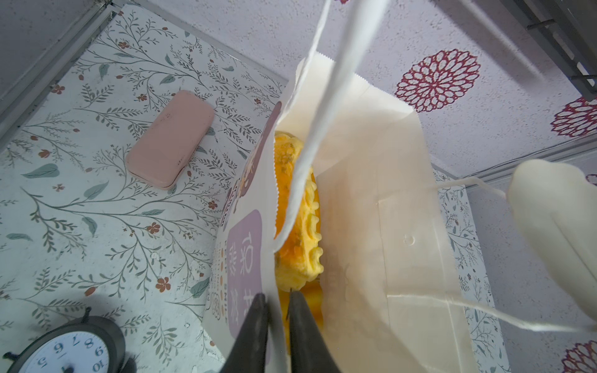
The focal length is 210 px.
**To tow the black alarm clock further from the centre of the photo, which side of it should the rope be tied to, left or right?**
left

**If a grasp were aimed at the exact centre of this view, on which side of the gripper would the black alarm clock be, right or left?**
left

